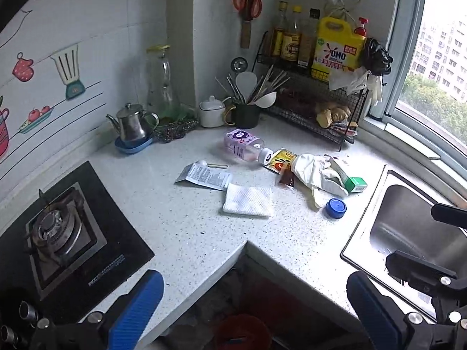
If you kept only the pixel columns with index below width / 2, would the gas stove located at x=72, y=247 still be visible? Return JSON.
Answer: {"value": "yes"}
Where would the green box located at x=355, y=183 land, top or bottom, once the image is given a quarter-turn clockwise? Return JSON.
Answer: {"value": "bottom"}
